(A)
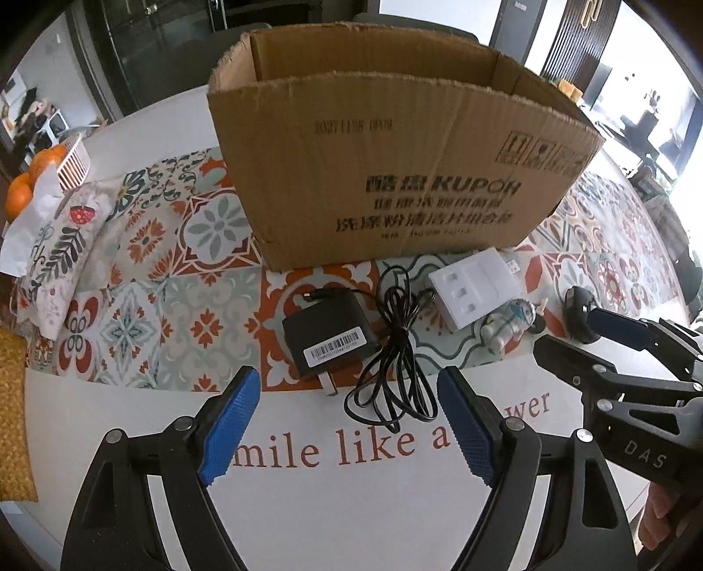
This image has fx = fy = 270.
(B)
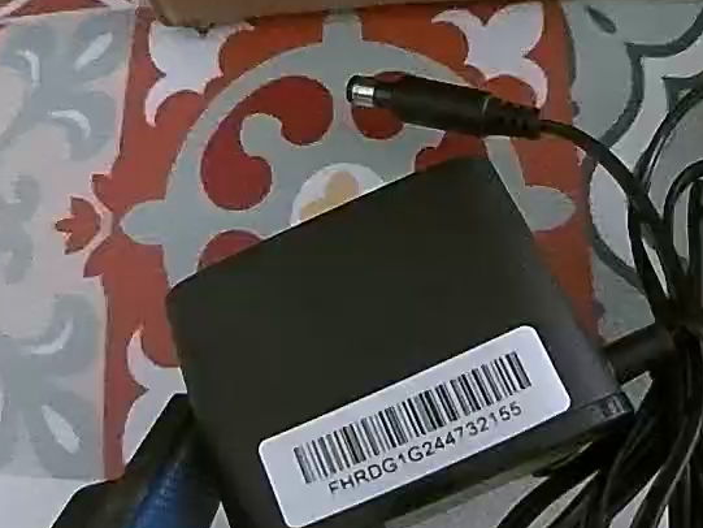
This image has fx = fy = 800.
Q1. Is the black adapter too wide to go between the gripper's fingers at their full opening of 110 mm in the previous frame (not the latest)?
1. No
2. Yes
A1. 1. No

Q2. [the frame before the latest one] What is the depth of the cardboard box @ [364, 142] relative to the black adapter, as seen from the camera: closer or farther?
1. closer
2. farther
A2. 1. closer

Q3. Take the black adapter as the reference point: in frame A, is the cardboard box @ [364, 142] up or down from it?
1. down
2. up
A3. 2. up

